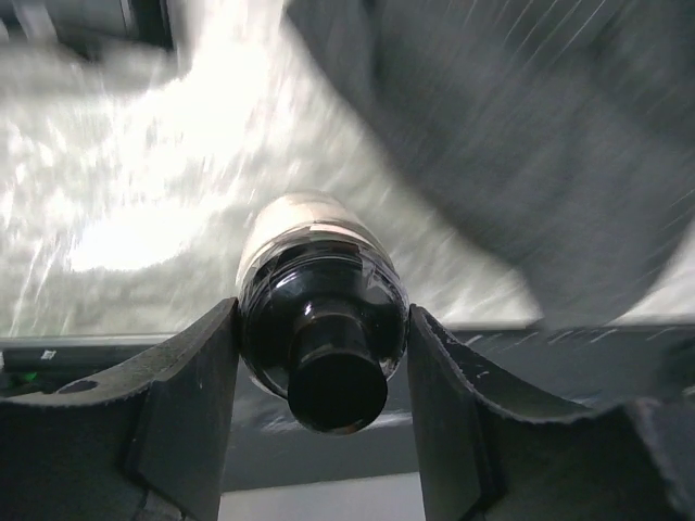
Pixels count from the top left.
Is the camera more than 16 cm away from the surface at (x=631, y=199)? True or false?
True
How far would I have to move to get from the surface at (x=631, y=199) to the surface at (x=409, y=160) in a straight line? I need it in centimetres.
17.2 cm
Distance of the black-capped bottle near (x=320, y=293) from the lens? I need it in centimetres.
12.1 cm
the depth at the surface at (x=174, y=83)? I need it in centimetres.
25.6 cm
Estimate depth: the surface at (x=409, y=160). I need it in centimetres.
25.1 cm
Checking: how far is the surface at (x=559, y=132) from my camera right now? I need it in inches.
10.5 in
